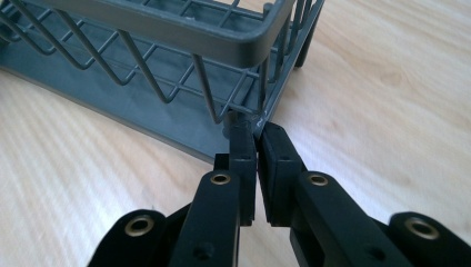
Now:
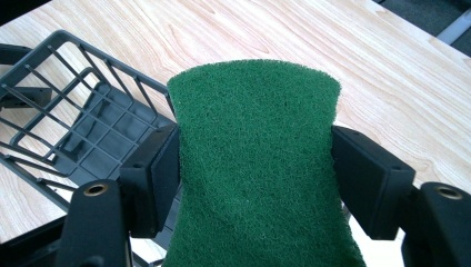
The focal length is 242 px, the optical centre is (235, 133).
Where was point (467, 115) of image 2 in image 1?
out of view
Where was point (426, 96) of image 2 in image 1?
out of view
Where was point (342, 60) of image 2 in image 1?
[395, 17]
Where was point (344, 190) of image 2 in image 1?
on the gripper
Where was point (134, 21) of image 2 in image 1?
out of view
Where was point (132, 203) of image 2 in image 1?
on the gripper
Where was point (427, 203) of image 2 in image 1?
on the gripper
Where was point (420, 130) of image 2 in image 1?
out of view
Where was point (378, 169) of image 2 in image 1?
on the gripper
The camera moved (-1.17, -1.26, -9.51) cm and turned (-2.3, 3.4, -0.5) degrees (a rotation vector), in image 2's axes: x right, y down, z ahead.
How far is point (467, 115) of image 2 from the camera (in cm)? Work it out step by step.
Same point in image 1: out of view, so can't triangulate
Depth by eye ≈ 26.9 cm
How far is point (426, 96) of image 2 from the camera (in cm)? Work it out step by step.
Same point in image 1: out of view, so can't triangulate
Depth by eye ≈ 27.8 cm
